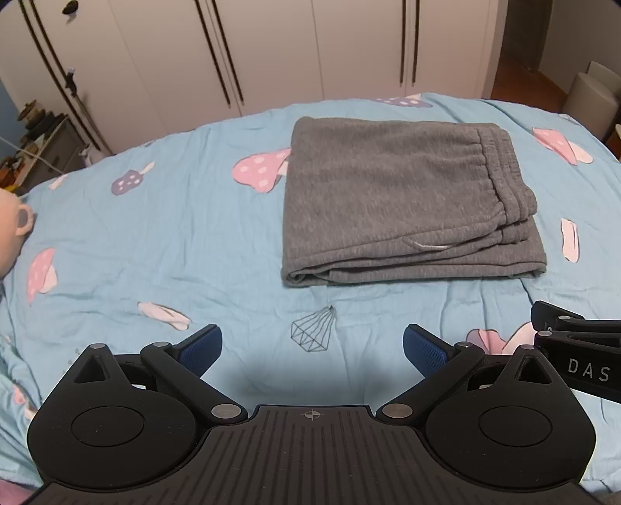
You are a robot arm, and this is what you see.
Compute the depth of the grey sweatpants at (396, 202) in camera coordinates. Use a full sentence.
The distance between the camera and the grey sweatpants at (396, 202) comes out to 32.2 centimetres.
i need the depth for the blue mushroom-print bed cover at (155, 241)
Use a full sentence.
The blue mushroom-print bed cover at (155, 241) lies at roughly 40.6 centimetres from the camera.
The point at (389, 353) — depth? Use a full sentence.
Looking through the camera, the point at (389, 353) is about 28.2 centimetres away.
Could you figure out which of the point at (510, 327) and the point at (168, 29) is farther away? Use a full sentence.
Of the pair the point at (510, 327) and the point at (168, 29), the one farther out is the point at (168, 29).
